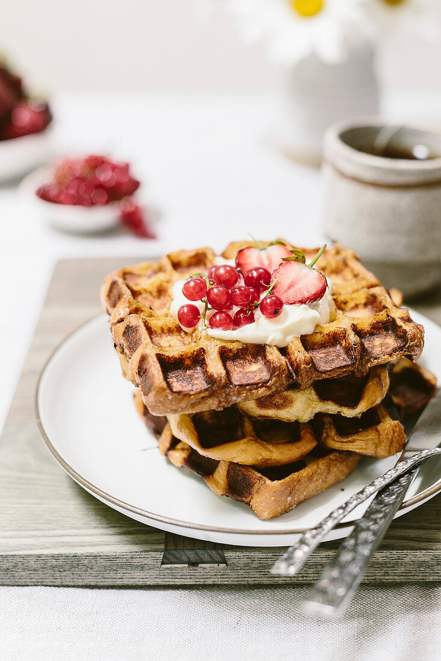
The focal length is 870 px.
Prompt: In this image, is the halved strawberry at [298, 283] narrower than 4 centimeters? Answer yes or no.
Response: Yes

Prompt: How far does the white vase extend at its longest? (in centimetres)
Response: About 10.7 centimeters

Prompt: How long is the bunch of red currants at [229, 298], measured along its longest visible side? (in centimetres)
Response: About 4.6 centimeters

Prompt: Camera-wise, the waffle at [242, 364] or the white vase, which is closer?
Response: The waffle

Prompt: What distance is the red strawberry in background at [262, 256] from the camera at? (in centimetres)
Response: About 42.8 centimeters

